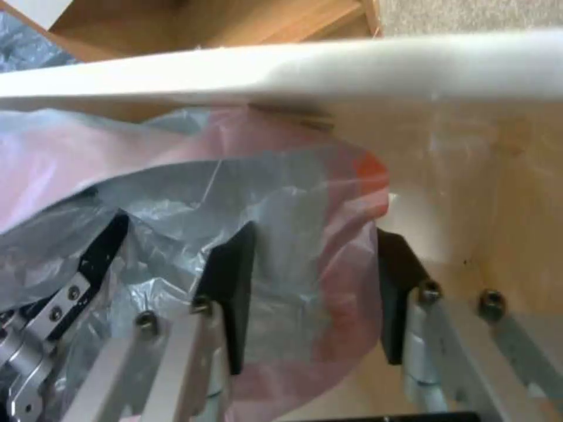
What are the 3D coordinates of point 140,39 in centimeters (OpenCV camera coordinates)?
(-26.0, -23.8, 51.8)

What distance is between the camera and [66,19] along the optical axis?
405 millimetres

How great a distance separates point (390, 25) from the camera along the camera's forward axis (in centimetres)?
44.6

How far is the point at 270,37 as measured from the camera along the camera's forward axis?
44.8 cm

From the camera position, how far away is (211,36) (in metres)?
0.52

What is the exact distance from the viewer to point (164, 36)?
0.57m

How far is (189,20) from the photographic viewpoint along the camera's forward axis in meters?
0.57

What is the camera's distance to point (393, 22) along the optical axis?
0.44 meters

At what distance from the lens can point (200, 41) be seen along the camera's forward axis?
0.54 meters

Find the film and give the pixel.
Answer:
[305, 245]

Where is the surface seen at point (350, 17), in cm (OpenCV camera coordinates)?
(10.1, -21.6, 41.8)
